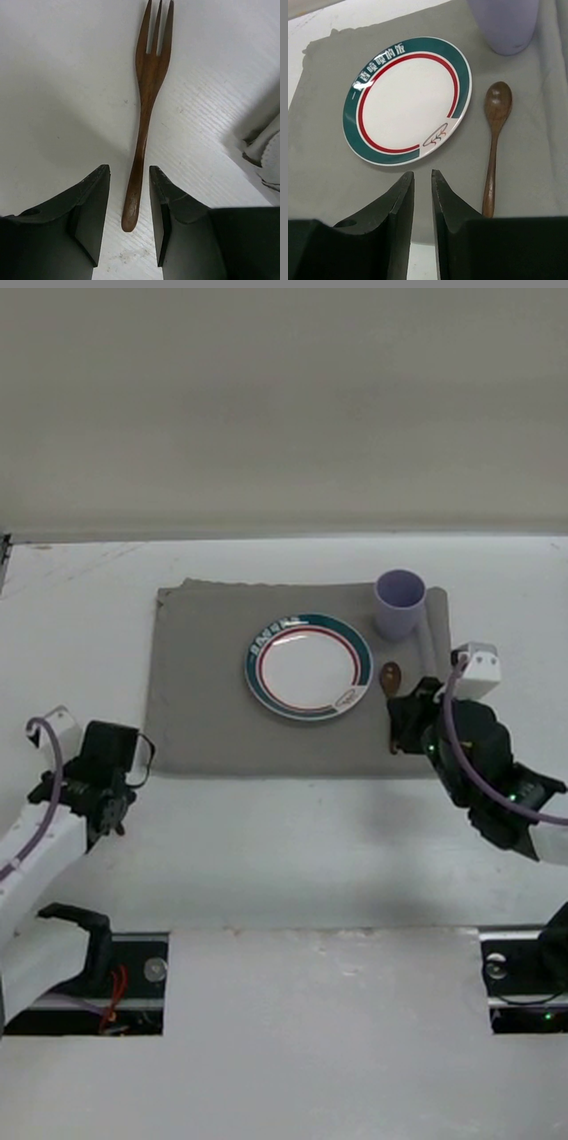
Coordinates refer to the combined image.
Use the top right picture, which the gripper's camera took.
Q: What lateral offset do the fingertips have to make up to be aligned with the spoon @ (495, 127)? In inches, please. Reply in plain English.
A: For the fingers to line up with the spoon @ (495, 127), the hand should shift 3.1 inches right.
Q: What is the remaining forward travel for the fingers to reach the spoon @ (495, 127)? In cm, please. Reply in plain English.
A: Ignoring sideways offset, the spoon @ (495, 127) is ahead of the fingertips along the gripper's pointing direction by 11.3 centimetres.
